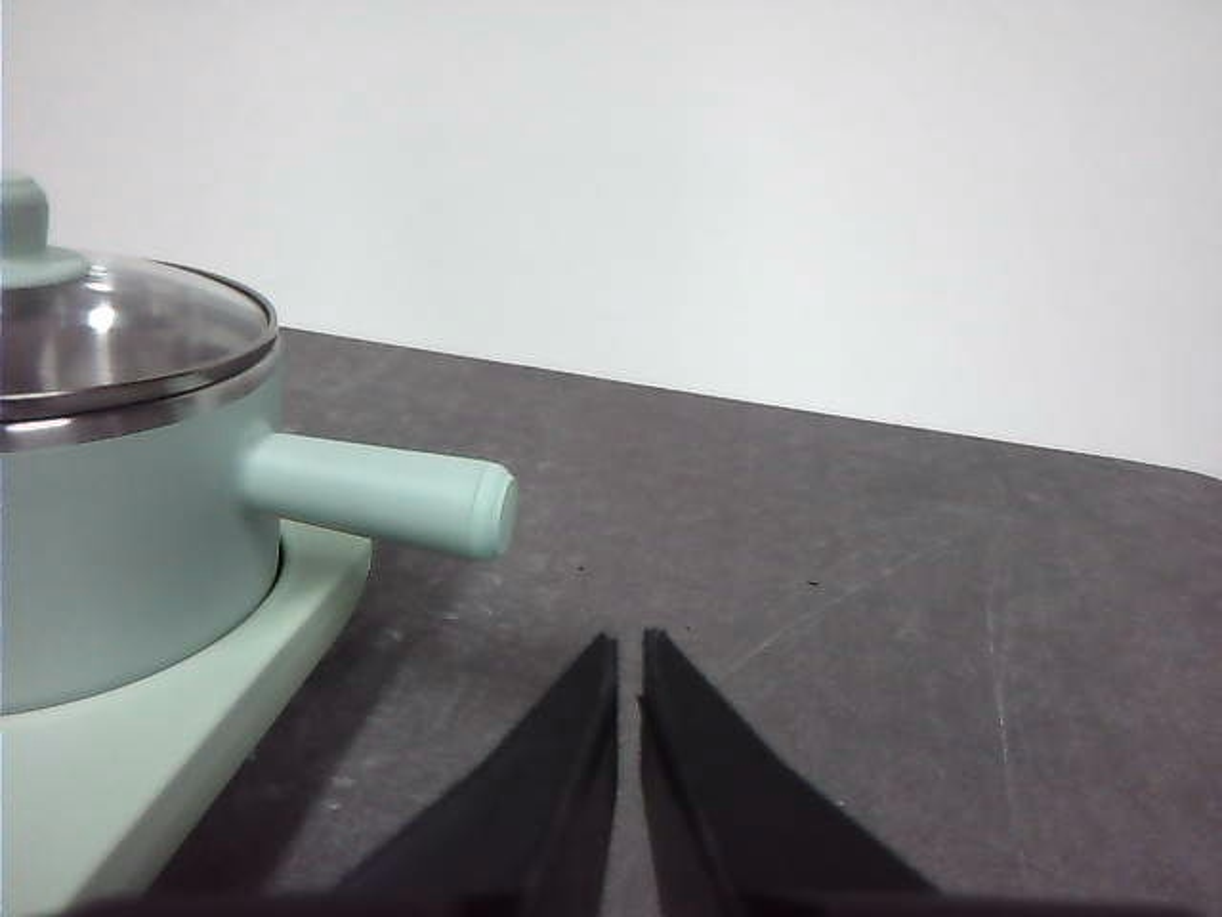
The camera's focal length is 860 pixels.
depth to the small steamer:
24cm
the straight side handle width across:
3cm
depth of the straight side handle:
26cm
direct distance the small steamer @ (121, 533)–the straight side handle @ (384, 493):
7cm
the straight side handle size along longest axis:
8cm
